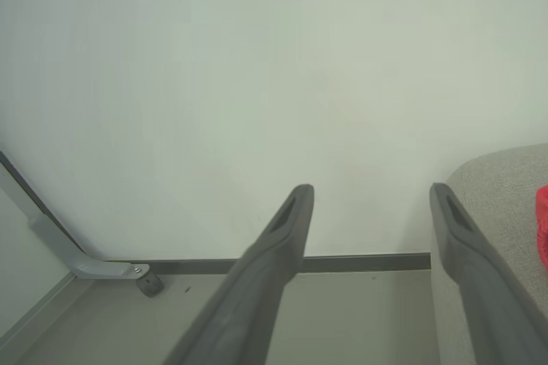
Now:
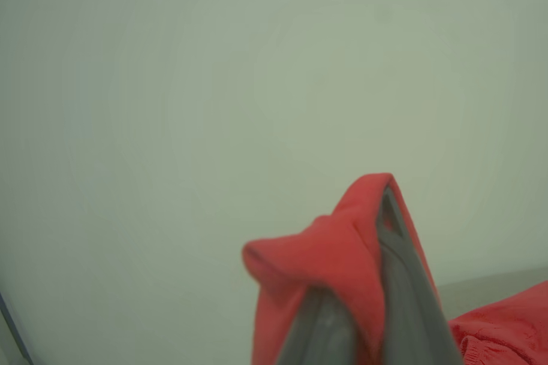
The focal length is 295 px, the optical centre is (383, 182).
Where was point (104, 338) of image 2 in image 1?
[125, 203]
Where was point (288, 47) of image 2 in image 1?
out of view
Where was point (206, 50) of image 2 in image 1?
out of view
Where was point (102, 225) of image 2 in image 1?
[80, 65]
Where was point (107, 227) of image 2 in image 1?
[87, 67]
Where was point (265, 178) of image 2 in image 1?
out of view
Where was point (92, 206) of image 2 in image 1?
[62, 39]
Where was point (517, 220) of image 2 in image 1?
out of view
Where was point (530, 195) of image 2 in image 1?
out of view
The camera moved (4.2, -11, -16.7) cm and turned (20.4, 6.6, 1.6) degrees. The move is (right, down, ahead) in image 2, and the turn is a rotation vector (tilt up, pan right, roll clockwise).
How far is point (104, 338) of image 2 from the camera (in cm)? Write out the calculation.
Match in image 1: (125, 203)
Lens distortion: too large to triangulate
Depth by eye ≈ 67.8 cm
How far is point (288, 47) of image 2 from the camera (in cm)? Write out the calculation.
Match in image 1: out of view, so can't triangulate
Depth by eye ≈ 53.5 cm
